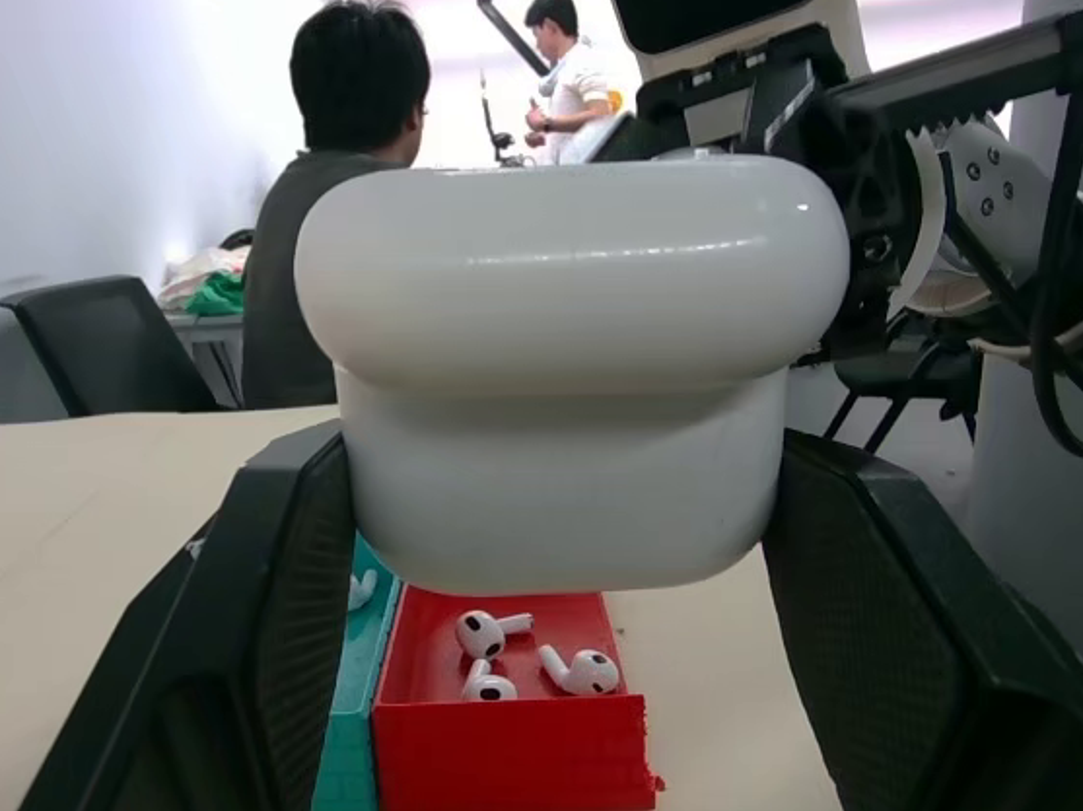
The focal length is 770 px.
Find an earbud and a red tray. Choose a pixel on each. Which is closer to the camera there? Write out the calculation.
Earbud: pixel (592, 675), depth ≈ 25.8 cm
Red tray: pixel (545, 753), depth ≈ 21.2 cm
Comparison: 21.2 < 25.8
Closer to the camera: red tray
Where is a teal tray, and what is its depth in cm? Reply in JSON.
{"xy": [345, 794], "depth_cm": 21.8}
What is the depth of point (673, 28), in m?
0.158
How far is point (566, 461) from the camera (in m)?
0.085
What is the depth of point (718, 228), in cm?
7.4
